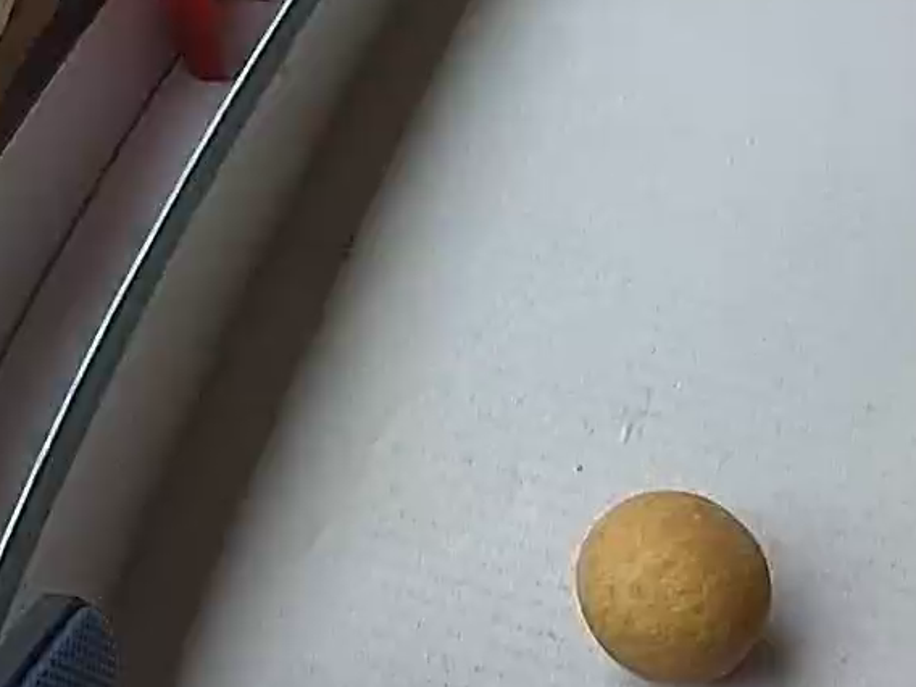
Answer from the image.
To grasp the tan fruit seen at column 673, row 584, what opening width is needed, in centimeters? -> I'd estimate 2.7 centimeters.
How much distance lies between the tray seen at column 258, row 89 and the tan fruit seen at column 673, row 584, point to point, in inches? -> Approximately 3.9 inches.
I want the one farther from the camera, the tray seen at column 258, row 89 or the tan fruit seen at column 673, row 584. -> The tray is the farther one.
